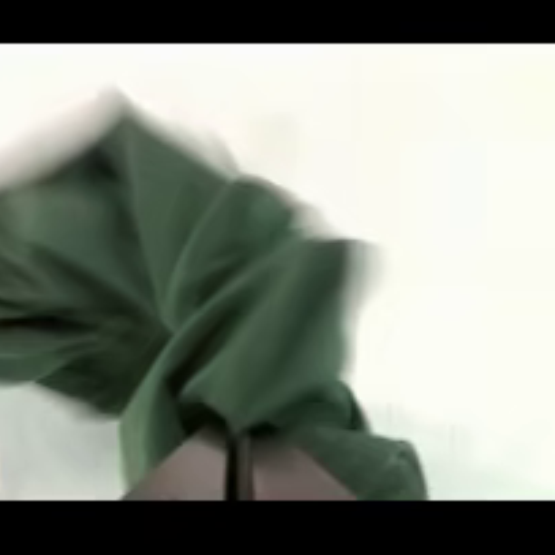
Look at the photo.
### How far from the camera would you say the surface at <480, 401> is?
The camera is 34.7 centimetres from the surface at <480, 401>.

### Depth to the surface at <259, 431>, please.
17.2 centimetres from the camera.

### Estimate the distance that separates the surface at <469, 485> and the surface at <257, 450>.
approx 23.2 centimetres

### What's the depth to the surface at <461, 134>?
About 35.3 centimetres from the camera.

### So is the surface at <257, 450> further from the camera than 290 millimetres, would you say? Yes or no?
No.

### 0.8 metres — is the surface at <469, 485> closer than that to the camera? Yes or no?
Yes.

